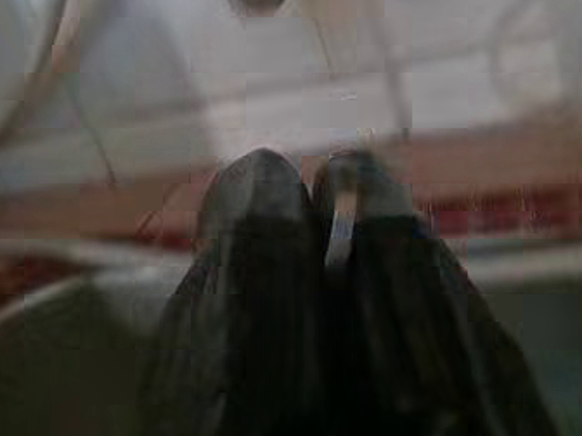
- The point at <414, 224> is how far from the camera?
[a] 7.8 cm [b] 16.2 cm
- [a] 7.8 cm
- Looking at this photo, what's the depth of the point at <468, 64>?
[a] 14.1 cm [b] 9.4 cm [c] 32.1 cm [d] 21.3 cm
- [c] 32.1 cm
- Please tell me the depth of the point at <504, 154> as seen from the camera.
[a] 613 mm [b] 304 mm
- [b] 304 mm
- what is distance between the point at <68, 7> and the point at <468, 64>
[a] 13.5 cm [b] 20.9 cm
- [b] 20.9 cm
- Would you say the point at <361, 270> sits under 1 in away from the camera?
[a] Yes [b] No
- [b] No
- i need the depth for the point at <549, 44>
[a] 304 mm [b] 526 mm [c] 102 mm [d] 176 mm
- [a] 304 mm
